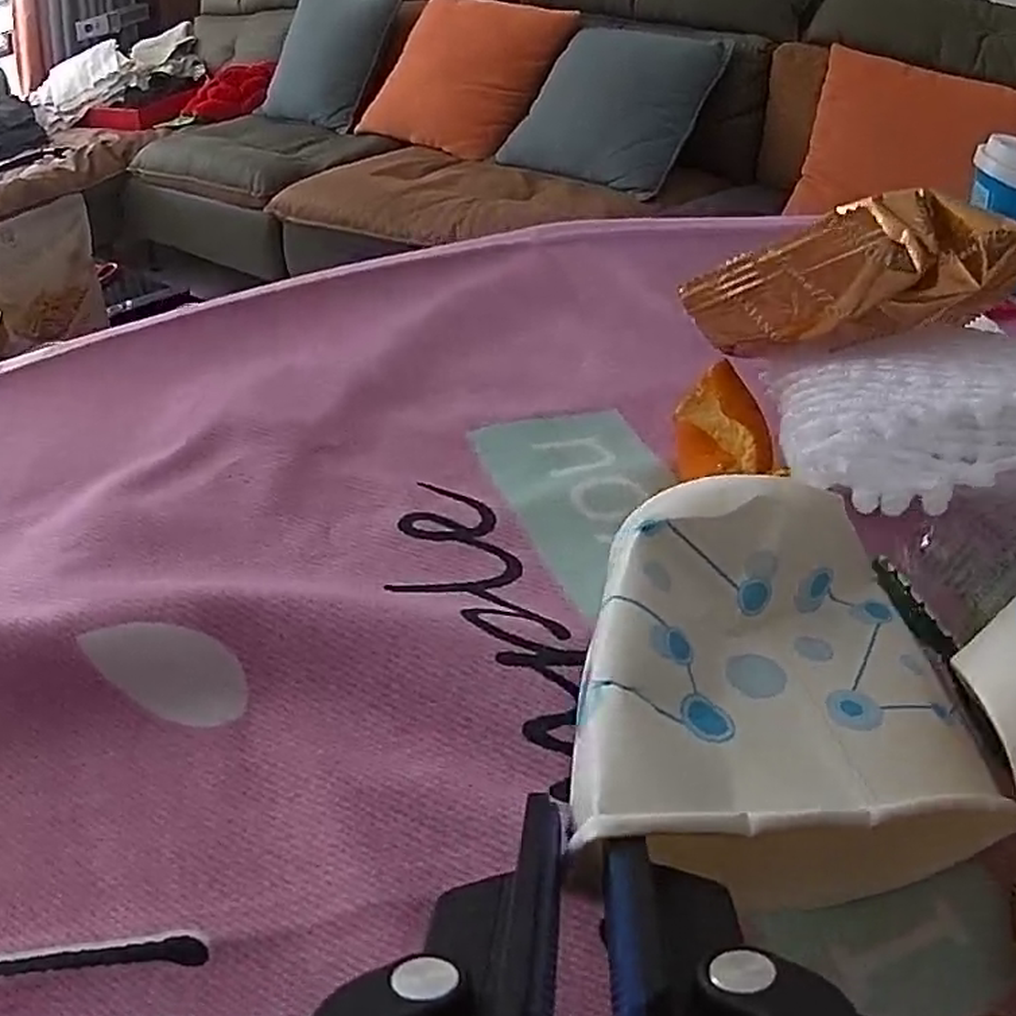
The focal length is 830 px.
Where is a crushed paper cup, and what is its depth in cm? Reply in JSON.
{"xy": [770, 728], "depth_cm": 13.3}
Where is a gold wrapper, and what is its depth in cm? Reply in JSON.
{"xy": [904, 259], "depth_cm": 21.6}
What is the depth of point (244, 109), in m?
1.813
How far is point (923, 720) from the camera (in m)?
0.137
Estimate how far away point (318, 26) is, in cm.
162.4
